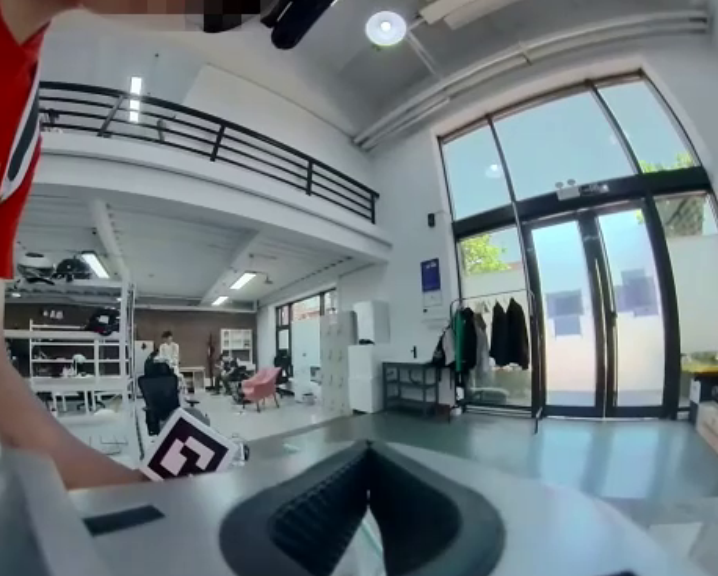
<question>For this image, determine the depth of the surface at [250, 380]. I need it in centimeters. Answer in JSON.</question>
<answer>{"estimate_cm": 419.5}</answer>
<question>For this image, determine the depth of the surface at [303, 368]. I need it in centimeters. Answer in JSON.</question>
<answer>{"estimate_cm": 519.3}</answer>
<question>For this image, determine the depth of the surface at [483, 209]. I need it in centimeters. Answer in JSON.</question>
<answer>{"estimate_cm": 308.9}</answer>
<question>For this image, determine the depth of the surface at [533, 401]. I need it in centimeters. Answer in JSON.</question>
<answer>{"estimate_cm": 216.5}</answer>
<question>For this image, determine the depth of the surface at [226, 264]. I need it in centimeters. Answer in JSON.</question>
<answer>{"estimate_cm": 403.9}</answer>
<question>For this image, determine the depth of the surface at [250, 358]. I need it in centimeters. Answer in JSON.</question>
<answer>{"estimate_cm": 636.0}</answer>
